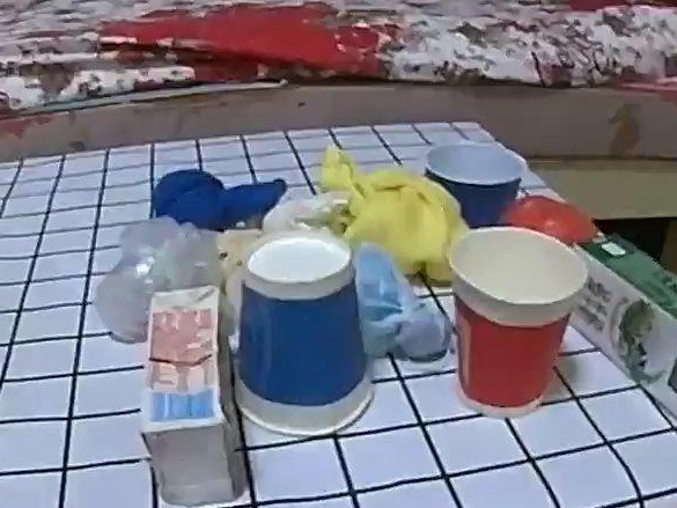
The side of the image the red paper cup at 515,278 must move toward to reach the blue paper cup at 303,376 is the left.
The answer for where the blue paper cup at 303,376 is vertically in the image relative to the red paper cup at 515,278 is down.
